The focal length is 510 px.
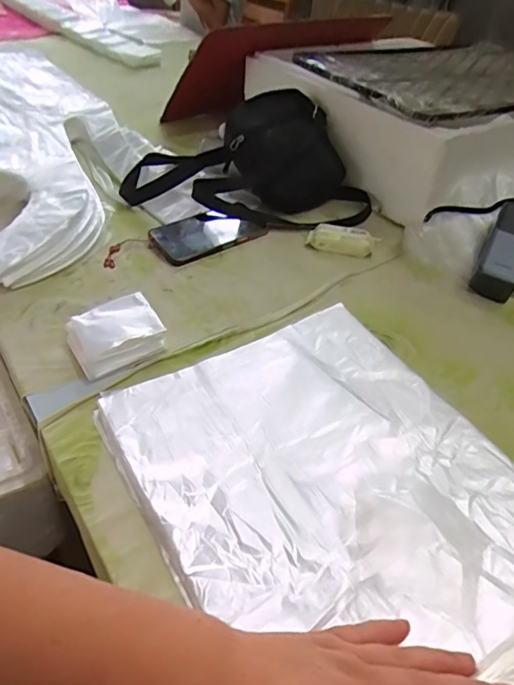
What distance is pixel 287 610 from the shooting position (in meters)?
0.359

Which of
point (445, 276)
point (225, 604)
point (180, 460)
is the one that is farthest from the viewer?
point (445, 276)

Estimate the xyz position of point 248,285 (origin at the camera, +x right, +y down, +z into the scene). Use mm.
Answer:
(-12, -74, 656)

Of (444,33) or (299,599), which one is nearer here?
(299,599)

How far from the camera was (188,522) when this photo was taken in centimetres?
40.3

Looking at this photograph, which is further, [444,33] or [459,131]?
[444,33]

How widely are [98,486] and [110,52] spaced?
1.353 m

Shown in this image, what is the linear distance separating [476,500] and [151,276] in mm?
447

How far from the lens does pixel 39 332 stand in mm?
581

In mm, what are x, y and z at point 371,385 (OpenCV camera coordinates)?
(119, 44, 525)

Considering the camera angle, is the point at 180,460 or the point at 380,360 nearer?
the point at 180,460

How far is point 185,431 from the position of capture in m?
0.474

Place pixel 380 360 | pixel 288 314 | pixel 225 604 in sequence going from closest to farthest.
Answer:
pixel 225 604 < pixel 380 360 < pixel 288 314

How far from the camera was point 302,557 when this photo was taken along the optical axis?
39.0cm

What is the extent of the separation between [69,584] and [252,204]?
628 mm

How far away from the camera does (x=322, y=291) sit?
2.116 ft

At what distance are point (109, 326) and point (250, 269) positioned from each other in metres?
0.226

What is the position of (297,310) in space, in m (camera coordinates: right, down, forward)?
(0.050, -0.039, 0.616)

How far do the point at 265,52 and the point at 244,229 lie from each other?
0.381 metres

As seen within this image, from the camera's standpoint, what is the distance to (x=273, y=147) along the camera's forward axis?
78.0 cm

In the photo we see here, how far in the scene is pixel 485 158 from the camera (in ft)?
2.530

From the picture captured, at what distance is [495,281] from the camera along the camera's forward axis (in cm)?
64.0

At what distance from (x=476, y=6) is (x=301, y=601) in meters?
2.184
